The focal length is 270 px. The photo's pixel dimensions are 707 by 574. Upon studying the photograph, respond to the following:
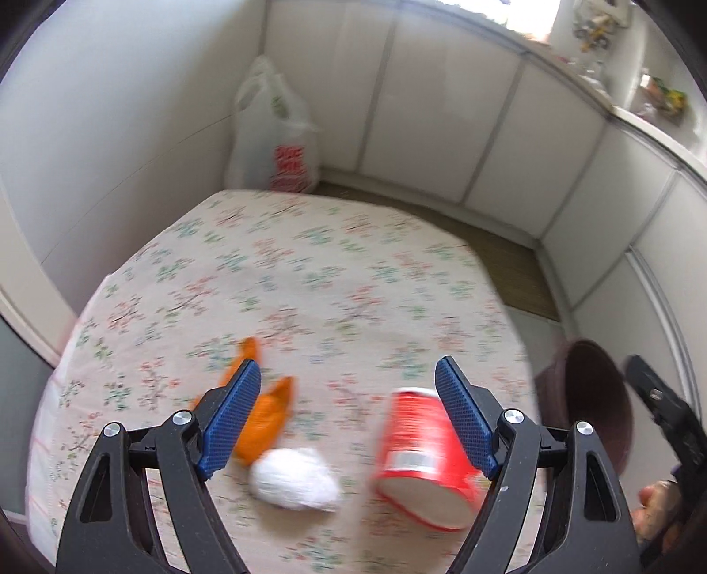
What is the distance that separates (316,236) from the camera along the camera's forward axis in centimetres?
38.6

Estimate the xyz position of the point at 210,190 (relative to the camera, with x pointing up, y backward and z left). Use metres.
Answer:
(0.297, -0.685, 0.401)

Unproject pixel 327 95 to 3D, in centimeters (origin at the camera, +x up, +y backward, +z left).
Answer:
(61.6, -68.8, 6.6)

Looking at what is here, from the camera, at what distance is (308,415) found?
231 millimetres

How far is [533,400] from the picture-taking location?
0.900 feet

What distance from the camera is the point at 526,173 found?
74.3cm

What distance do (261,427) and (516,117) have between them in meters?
0.992

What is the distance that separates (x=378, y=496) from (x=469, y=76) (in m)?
0.958

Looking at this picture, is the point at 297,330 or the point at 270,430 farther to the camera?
the point at 297,330

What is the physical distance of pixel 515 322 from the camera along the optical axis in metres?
0.711

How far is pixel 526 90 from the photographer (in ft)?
1.726

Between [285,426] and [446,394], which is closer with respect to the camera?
[446,394]

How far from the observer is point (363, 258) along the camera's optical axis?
374mm

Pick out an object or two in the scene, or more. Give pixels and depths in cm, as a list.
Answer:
- orange peel (265, 420): 20.3 cm
- table (309, 274): 33.6 cm
- white plastic bag (276, 137): 64.0 cm
- red noodle cup (422, 459): 15.0 cm
- crumpled white tissue (294, 479): 16.8 cm

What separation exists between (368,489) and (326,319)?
18.3 centimetres

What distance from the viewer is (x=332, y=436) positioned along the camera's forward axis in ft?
0.729

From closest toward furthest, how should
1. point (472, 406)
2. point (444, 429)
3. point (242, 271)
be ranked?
point (472, 406), point (444, 429), point (242, 271)

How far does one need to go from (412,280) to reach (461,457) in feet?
0.810
